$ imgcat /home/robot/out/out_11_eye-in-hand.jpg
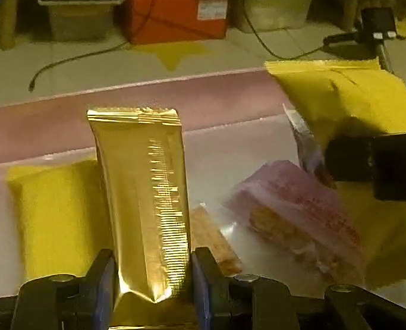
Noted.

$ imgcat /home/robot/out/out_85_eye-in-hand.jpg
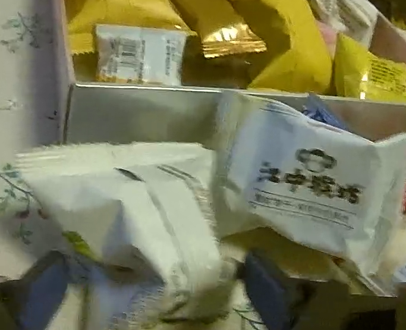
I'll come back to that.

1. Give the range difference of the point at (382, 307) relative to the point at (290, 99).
-11.2 centimetres
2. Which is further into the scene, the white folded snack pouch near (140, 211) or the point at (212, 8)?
the point at (212, 8)
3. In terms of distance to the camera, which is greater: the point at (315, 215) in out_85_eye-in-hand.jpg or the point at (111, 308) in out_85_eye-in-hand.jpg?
the point at (315, 215) in out_85_eye-in-hand.jpg
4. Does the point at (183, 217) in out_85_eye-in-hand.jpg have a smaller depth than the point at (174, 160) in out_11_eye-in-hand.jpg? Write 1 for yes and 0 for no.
1
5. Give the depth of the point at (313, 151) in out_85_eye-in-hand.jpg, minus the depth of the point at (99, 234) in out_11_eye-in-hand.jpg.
-2.5 centimetres
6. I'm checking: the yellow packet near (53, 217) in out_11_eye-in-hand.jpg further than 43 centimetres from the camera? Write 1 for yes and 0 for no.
0
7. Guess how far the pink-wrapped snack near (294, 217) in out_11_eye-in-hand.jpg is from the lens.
23.0 centimetres
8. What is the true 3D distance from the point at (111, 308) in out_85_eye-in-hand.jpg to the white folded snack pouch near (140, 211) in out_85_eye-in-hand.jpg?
3.3 centimetres
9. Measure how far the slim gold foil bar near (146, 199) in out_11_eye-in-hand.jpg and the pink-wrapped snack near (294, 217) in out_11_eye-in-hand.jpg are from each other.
10.0 centimetres
